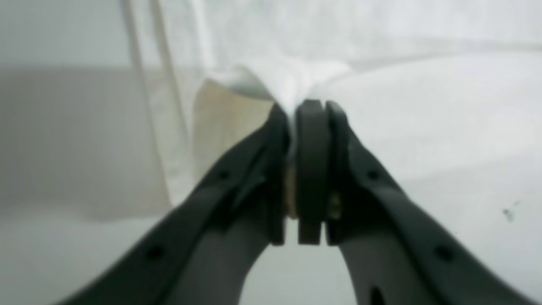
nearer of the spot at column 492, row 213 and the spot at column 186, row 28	the spot at column 186, row 28
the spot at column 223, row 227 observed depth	7.8 centimetres
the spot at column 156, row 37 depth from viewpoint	15.1 centimetres
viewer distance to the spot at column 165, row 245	6.7 centimetres
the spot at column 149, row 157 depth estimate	16.0 centimetres
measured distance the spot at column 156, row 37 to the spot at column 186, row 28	1.4 centimetres
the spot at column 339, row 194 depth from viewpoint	9.5 centimetres
